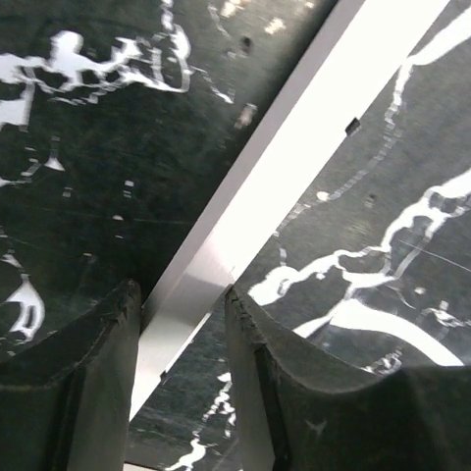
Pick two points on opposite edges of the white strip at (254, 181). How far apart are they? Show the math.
True span ~ 2.2 cm
Edge pixels: (233, 165), (290, 209)
Span in pixels = sqrt((290 - 233)**2 + (209 - 165)**2) = 72 px
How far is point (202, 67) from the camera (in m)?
0.111
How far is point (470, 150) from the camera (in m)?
0.130
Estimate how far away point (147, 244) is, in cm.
14.0
